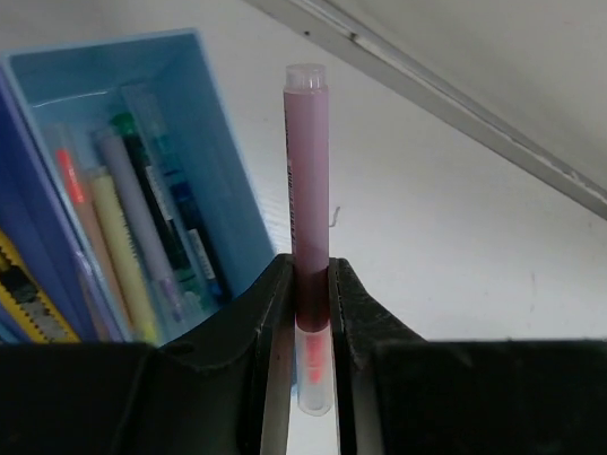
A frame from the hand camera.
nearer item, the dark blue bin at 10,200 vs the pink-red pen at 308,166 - The pink-red pen
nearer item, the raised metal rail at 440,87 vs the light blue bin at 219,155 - The light blue bin
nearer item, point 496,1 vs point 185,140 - Point 185,140
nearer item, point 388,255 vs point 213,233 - Point 213,233
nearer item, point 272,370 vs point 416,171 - Point 272,370
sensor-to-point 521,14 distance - 301 millimeters
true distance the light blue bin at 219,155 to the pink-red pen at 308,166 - 101 millimeters
